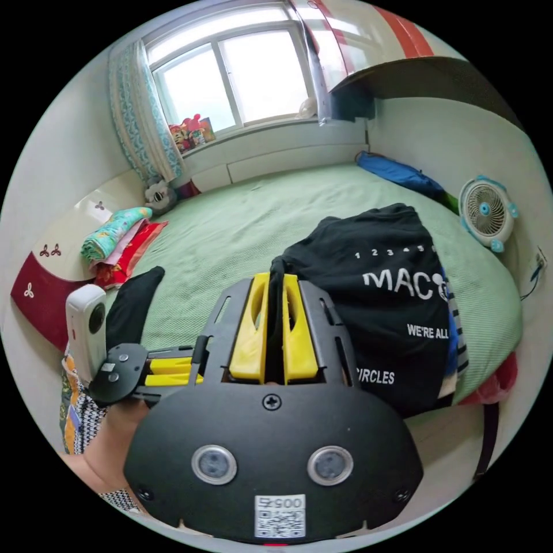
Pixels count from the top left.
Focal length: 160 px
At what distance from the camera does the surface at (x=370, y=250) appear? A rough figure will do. 234 millimeters
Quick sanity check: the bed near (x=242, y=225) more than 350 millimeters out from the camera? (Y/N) Y
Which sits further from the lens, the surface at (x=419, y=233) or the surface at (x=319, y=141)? the surface at (x=319, y=141)
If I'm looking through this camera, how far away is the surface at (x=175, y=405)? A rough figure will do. 40 millimeters
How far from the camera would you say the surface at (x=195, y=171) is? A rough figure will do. 1173 millimeters
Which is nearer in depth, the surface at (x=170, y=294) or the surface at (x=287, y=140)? the surface at (x=170, y=294)
